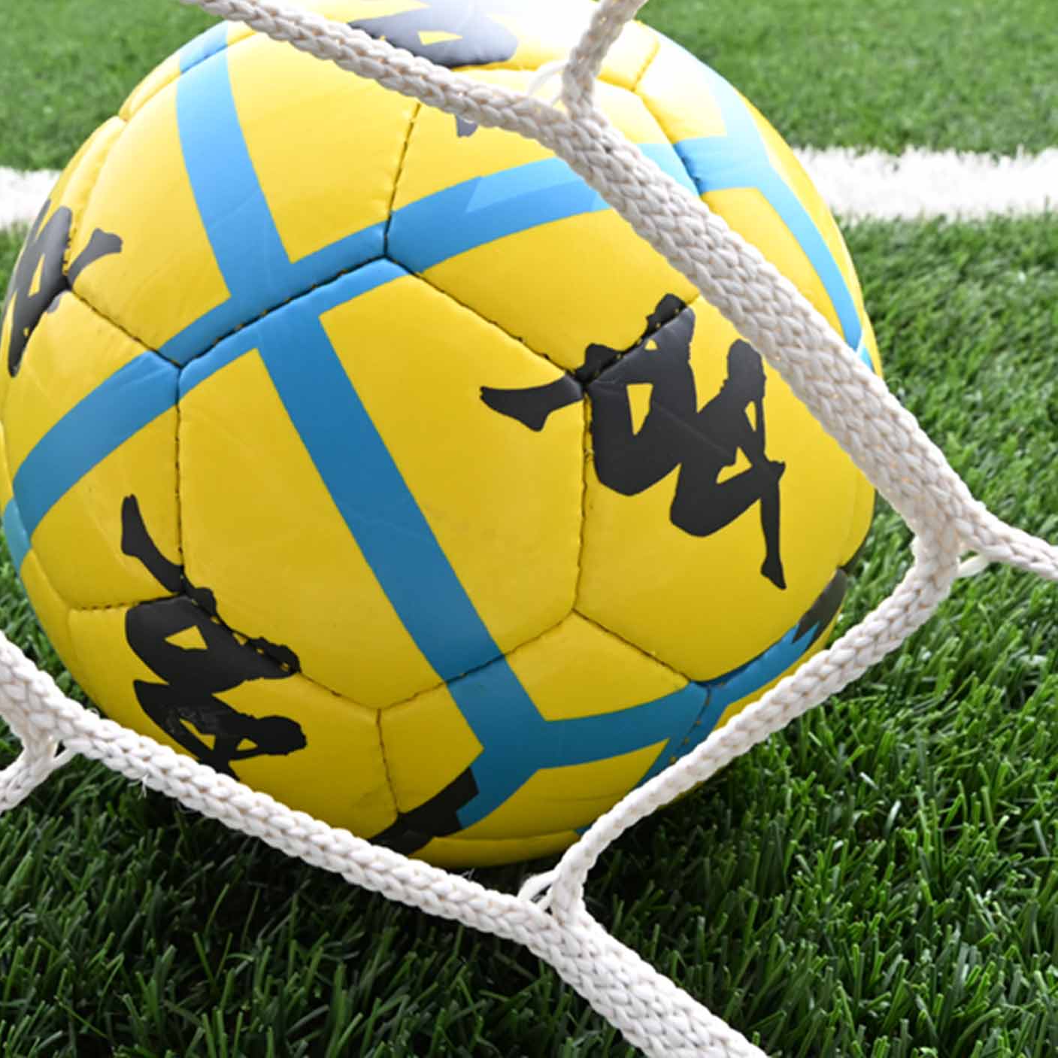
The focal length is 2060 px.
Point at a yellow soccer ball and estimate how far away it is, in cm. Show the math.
Location: (416, 428)
Edge pixels: (73, 163), (765, 686)
Size in the image = sqrt((765 - 73)^2 + (686 - 163)^2) = 867 px
Real size ≈ 21.3 cm
Distance from the camera = focal length * real size / size in the image = 2060 * 21.3 / 867 = 50.6 cm
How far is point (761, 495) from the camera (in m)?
0.51
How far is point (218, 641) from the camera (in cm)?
50.7
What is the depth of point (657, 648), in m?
0.51
